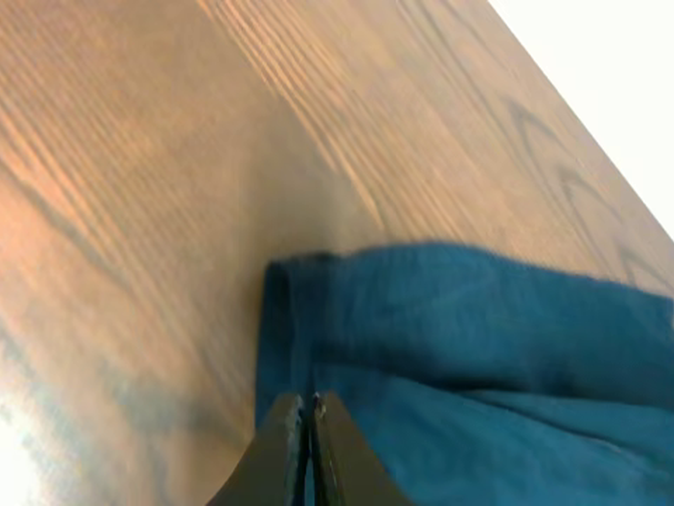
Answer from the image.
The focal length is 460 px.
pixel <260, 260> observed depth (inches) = 12.3
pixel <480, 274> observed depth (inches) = 15.9
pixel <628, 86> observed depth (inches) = 20.3
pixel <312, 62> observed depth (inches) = 15.3
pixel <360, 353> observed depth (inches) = 12.9
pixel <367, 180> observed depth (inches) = 14.9
